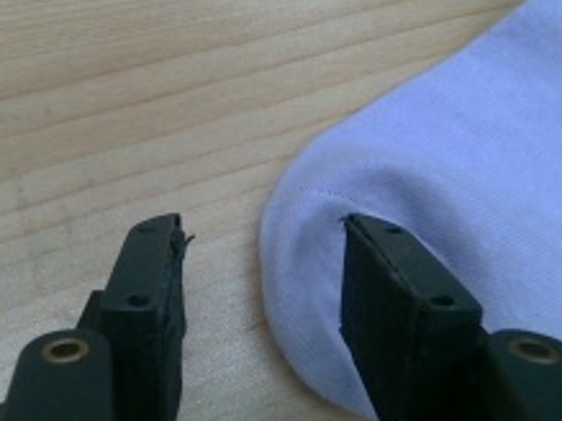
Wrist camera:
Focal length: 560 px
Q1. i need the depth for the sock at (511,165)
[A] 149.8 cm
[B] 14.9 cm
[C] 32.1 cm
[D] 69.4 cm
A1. [B]

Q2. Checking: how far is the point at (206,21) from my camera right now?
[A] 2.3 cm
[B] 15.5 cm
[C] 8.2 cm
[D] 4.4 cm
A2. [B]

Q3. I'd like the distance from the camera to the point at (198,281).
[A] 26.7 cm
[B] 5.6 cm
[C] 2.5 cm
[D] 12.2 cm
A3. [D]

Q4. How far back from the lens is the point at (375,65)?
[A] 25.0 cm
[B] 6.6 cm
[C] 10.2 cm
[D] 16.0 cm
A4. [D]

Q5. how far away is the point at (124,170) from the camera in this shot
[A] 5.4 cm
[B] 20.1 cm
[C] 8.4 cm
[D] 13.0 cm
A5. [D]

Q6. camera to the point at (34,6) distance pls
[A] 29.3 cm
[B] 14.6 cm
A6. [B]

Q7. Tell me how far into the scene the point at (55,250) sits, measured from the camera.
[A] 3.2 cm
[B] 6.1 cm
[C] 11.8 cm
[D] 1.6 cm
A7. [C]

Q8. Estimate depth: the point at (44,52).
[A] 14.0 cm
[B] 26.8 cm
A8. [A]

